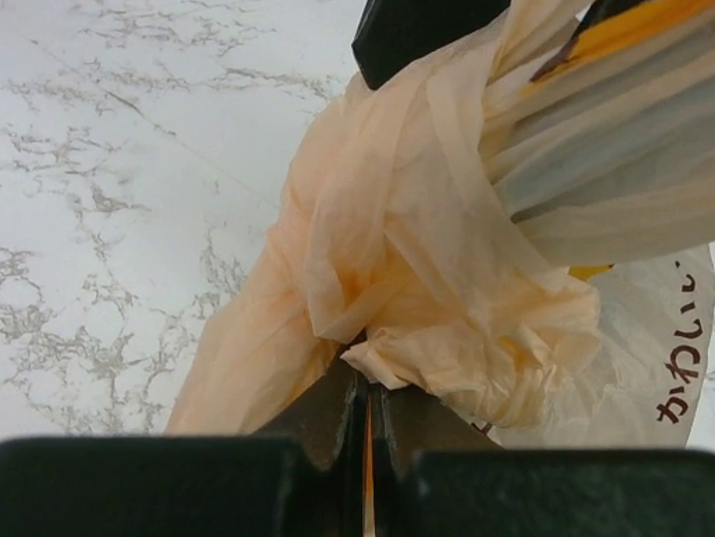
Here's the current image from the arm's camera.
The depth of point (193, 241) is three hundred eighty-five millimetres.
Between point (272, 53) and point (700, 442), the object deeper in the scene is point (272, 53).
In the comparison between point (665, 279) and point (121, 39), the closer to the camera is point (665, 279).
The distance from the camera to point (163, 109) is four hundred thirty-nine millimetres.
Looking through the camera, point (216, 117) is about four hundred thirty-one millimetres away.
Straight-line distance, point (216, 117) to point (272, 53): seventy-six millimetres.
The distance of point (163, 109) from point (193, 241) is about one hundred twenty-seven millimetres.
